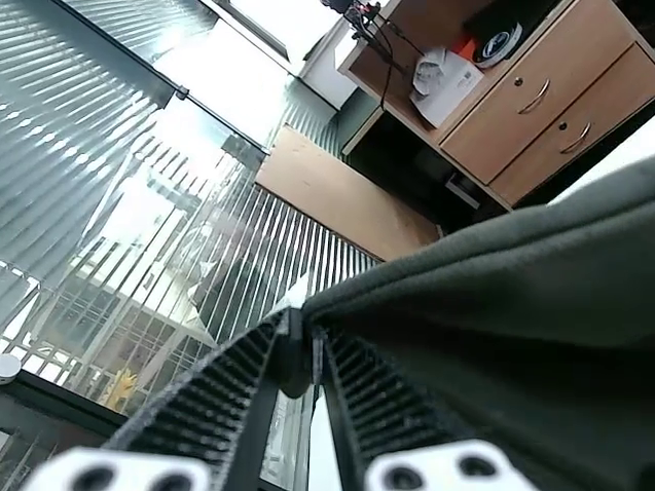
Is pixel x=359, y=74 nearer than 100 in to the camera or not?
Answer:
Yep
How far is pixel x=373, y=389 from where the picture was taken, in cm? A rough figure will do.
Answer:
10 cm
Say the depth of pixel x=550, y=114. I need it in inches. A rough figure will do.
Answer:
61 in
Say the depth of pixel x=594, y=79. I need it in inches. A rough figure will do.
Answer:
57 in
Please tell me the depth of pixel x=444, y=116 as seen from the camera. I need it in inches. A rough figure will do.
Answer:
71 in
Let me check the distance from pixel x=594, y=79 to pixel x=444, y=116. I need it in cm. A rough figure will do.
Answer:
51 cm
